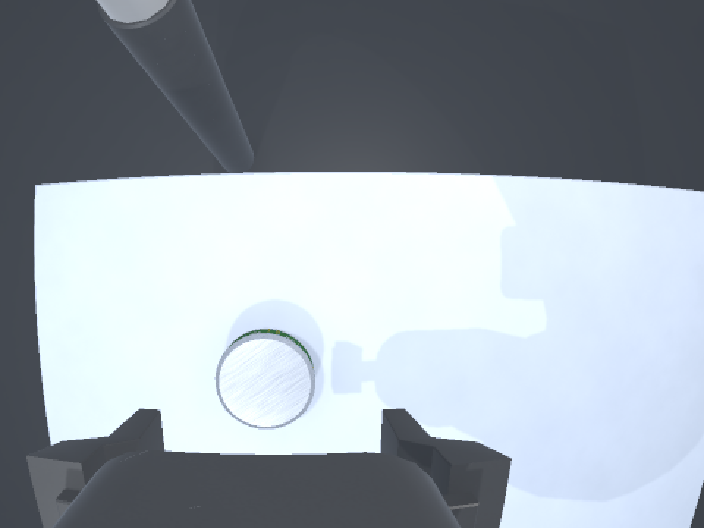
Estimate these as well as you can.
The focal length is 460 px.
Estimate the gripper-frame move that brings the fingertips to the surface at x=189, y=213.
=> 8.5 cm left / 8.6 cm up / 27.7 cm forward.
Tell the distance of the fingers tips to the can at pixel x=266, y=379.
=> 24.2 cm.
What forward advance puts the fingertips level with the surface at x=295, y=357?
=> 23.6 cm.
Forward gap along the tool axis between gripper tips and the surface at x=162, y=335?
=> 27.3 cm.
How much do the fingers need to go left or right to get in line with the surface at x=295, y=357?
=> 1.0 cm right.
